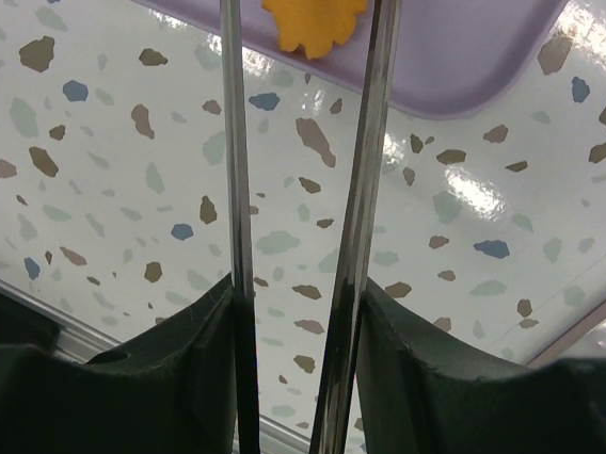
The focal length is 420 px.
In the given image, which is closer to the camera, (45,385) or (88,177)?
(45,385)

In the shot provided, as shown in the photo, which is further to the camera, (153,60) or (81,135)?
(81,135)

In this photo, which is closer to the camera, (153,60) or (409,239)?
(153,60)

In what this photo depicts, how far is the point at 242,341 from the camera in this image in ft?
0.399

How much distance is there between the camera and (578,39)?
176mm

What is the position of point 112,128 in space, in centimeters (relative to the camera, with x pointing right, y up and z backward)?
(-10.9, 5.6, -23.9)

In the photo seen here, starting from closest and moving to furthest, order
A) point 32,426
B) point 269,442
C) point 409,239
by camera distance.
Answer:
1. point 32,426
2. point 409,239
3. point 269,442

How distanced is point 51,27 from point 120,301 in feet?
0.614

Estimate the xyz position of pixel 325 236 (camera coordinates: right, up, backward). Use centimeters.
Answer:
(1.4, -0.5, -25.0)

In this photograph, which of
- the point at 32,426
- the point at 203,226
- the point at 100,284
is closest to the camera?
the point at 32,426

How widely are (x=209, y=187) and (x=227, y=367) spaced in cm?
15.7

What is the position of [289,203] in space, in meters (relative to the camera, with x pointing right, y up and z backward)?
(-0.008, 0.014, -0.243)

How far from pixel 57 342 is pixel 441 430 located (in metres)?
0.377

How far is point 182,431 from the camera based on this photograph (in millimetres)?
67

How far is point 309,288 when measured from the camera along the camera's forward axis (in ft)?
0.894

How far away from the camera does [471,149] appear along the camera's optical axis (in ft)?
0.681

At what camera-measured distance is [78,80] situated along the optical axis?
8.95 inches

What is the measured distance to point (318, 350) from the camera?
0.300 metres

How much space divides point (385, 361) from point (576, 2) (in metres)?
0.172

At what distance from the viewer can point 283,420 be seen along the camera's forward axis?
35.1cm

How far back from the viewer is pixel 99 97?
0.230m

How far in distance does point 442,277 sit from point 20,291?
32.0cm

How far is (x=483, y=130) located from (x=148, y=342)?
0.596 ft
